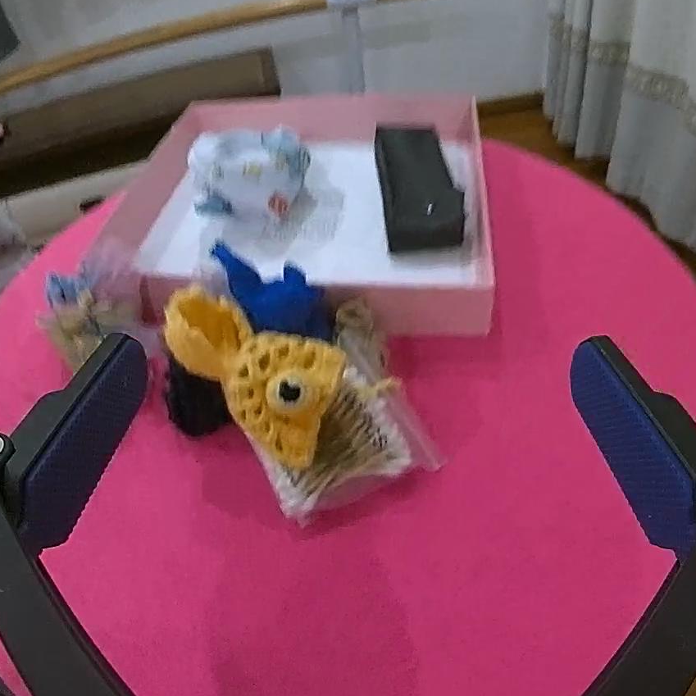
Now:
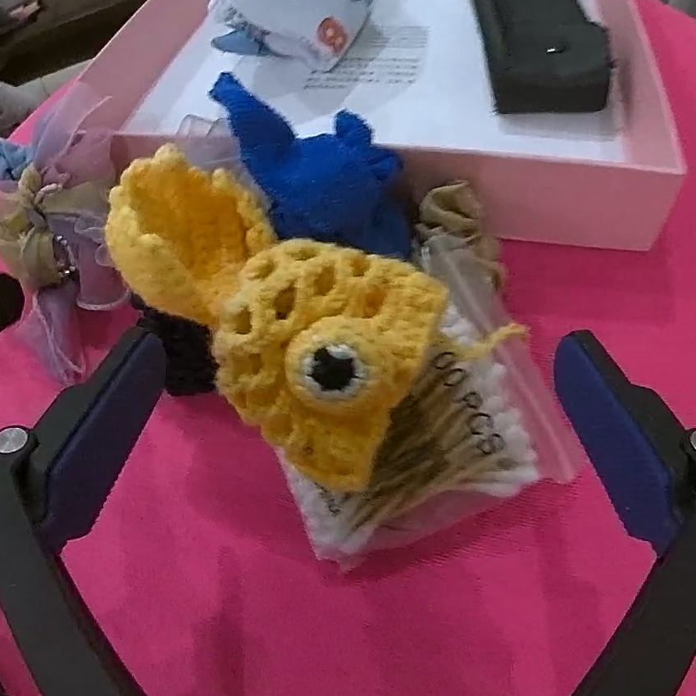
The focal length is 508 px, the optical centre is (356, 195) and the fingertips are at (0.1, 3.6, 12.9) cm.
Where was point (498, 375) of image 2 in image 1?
[382, 404]
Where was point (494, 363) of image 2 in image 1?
[379, 398]
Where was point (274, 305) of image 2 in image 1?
[259, 363]
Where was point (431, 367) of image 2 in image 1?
[343, 400]
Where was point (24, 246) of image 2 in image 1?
[81, 344]
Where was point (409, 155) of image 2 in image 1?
[327, 288]
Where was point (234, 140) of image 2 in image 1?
[226, 281]
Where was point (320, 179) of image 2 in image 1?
[276, 301]
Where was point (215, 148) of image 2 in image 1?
[216, 285]
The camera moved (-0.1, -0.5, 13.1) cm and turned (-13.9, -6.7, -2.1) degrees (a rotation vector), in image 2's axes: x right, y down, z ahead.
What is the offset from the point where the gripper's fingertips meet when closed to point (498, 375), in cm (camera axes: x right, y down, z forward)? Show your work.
Match in image 1: (382, 404)
Lens distortion: too large to triangulate
Depth by eye ≈ 14.0 cm
Right of the camera ≈ 4.2 cm
Down from the camera ≈ 5.3 cm
From the fingertips = (right, down, depth) - fingertips = (4.2, 5.3, 14.0) - (0.1, 3.6, 12.9) = (4.1, 1.7, 1.1) cm
Between the fingers? no
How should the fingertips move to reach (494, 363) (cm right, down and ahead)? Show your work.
Match in image 1: (379, 398)
Lens distortion: too large to triangulate
Depth by eye ≈ 14.3 cm
Right of the camera ≈ 4.2 cm
Down from the camera ≈ 5.1 cm
From the fingertips = (right, down, depth) - fingertips = (4.2, 5.1, 14.3) - (0.1, 3.6, 12.9) = (4.1, 1.5, 1.4) cm
Between the fingers? maybe
